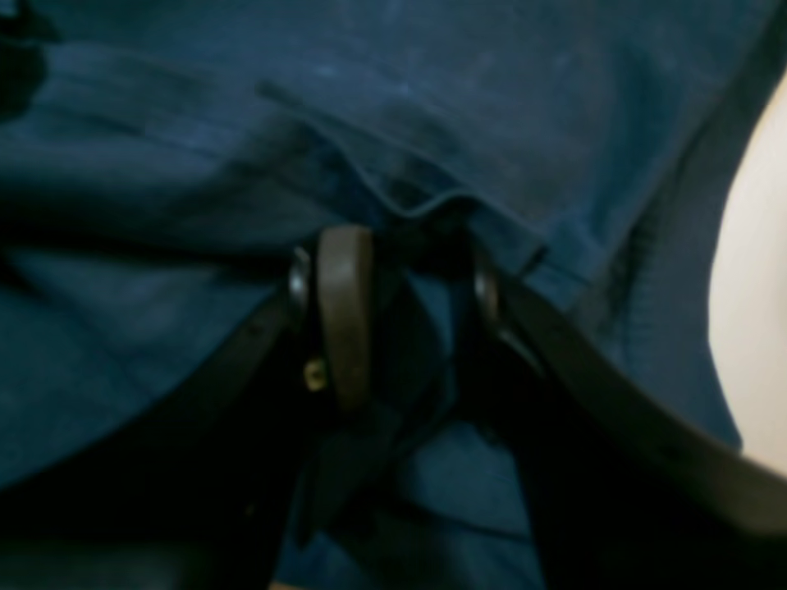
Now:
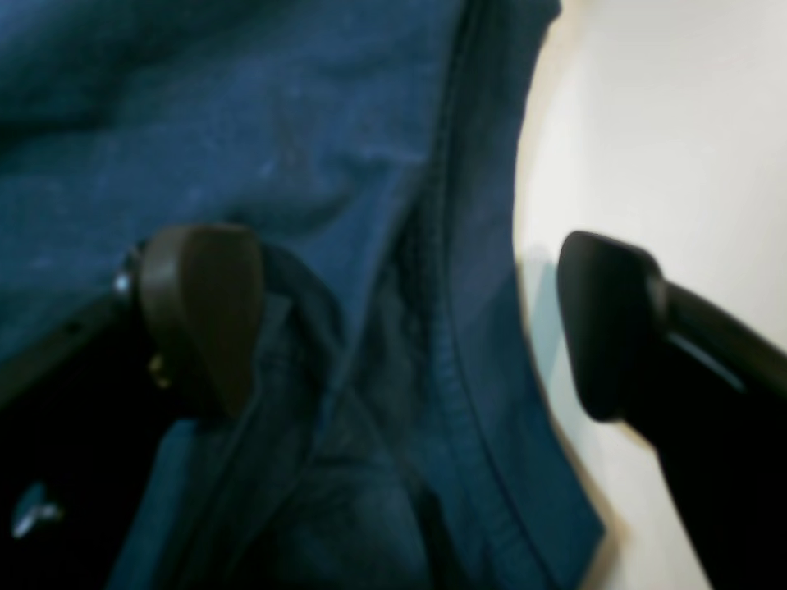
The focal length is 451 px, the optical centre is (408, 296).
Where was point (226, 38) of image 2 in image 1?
out of view
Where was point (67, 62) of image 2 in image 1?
out of view
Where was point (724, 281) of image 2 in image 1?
out of view
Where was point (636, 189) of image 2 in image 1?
out of view
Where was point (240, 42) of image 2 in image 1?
out of view
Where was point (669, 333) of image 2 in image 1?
on the gripper
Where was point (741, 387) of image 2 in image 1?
on the gripper
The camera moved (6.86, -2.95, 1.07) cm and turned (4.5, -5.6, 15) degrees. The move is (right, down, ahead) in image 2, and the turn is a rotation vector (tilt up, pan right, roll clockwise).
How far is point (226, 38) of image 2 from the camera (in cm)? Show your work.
Match in image 1: out of view, so can't triangulate
Depth ≈ 9.8 cm
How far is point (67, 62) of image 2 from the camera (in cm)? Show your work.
Match in image 1: out of view, so can't triangulate
Depth ≈ 9.2 cm
